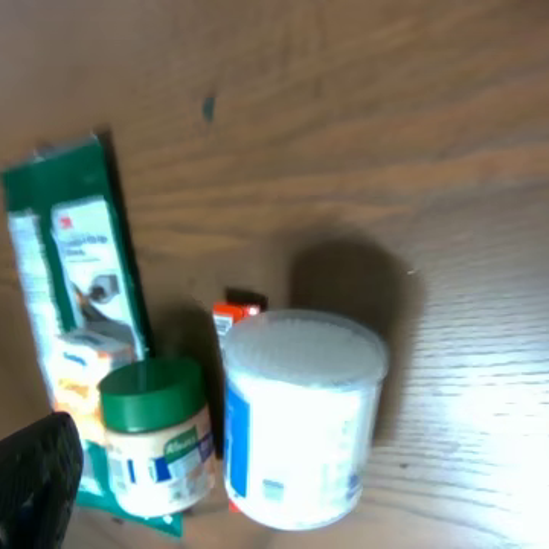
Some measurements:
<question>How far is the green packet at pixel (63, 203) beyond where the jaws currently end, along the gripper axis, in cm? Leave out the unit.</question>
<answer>27.9</answer>
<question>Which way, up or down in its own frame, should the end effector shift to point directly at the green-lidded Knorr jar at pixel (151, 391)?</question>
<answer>down</answer>
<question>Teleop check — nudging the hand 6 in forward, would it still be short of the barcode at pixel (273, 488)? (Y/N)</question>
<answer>N</answer>
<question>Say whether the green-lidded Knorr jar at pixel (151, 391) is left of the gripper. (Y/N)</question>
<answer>Y</answer>
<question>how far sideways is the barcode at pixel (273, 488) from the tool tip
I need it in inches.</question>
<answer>left 0.9</answer>
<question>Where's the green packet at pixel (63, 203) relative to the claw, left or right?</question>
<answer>left</answer>
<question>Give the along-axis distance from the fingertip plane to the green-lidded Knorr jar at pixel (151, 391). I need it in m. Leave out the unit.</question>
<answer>0.166</answer>
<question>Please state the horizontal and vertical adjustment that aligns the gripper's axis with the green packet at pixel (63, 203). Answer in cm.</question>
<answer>left 19.3, down 3.4</answer>
